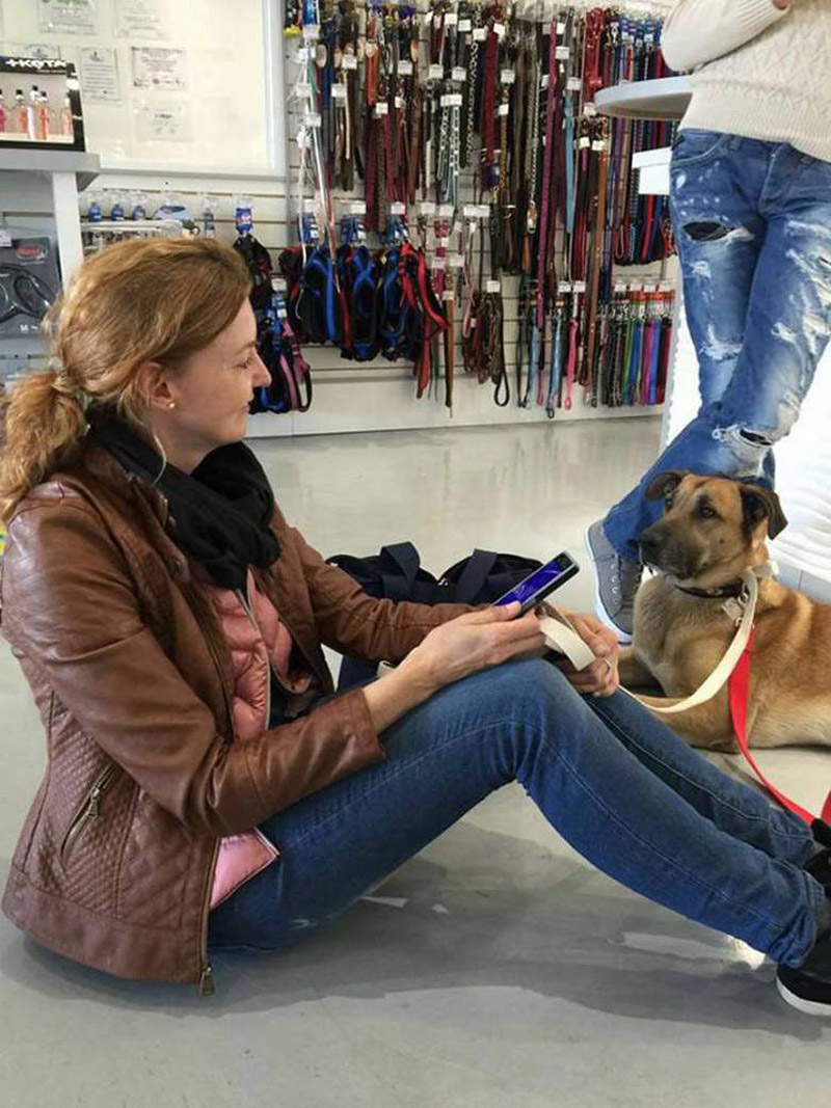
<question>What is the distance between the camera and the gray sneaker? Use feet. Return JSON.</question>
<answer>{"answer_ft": 8.8}</answer>
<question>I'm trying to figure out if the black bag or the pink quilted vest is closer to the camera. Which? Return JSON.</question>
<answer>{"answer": "pink quilted vest"}</answer>
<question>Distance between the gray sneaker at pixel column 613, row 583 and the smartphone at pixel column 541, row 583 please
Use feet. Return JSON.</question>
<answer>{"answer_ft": 3.4}</answer>
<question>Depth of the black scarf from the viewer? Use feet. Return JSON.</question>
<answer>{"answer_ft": 5.3}</answer>
